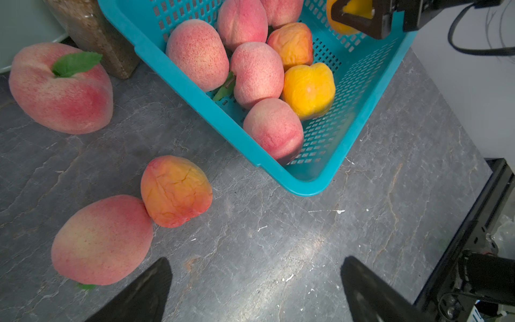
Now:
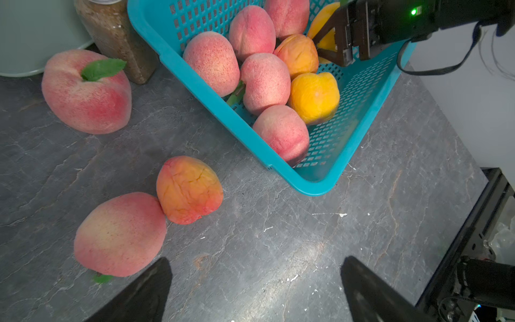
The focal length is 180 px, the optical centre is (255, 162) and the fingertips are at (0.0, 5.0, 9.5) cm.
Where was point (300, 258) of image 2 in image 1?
[296, 257]
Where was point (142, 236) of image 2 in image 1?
[123, 243]
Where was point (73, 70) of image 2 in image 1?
[42, 66]
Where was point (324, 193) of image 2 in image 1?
[317, 192]
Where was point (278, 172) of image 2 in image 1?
[267, 171]
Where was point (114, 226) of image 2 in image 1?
[92, 234]
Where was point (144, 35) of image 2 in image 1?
[116, 25]
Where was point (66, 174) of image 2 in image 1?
[46, 177]
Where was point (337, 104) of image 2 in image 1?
[332, 97]
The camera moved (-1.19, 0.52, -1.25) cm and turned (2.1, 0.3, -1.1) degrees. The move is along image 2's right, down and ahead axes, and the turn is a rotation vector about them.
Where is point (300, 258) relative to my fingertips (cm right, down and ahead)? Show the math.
Same point in image 1: (296, 257)
Lens distortion: small
Corrected for the turn = (296, 257) rotated by (-2.1, -0.3, 1.1) degrees = (294, 266)
Shift in y = 266 − 258 = 8 px, too small to triangulate
Depth by eye ≈ 26.6 cm
Right of the camera ≈ 6.7 cm
Down from the camera ≈ 13.1 cm
From the fingertips = (right, down, depth) − fingertips = (6.7, 13.1, 26.6) − (0.0, 5.0, 9.5) = (6.7, 8.1, 17.1) cm
Would the fingertips close on that exact spot? no
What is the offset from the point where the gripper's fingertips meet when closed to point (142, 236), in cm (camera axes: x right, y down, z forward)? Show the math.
Same point in image 1: (123, 243)
Lens distortion: small
Corrected for the turn = (123, 243) rotated by (-2.1, -0.3, 1.1) degrees = (118, 249)
Shift in x = 118 − 142 = -24 px
Pixels from centre = 118 − 255 = -137 px
Depth = (focal length × move right − pixels from centre × move ahead) / shift = (180 × (-1.19) − (-137) × (-1.25)) / (-24) = (-214.2 − 171.25) / (-24) = -385.45 / (-24) = 16.1 cm
Right of the camera ≈ -10.2 cm
Down from the camera ≈ 6.1 cm
From the fingertips = (right, down, depth) − fingertips = (-10.2, 6.1, 16.1) − (0.0, 5.0, 9.5) = (-10.2, 1.1, 6.6) cm
Would the fingertips close on that exact spot? no
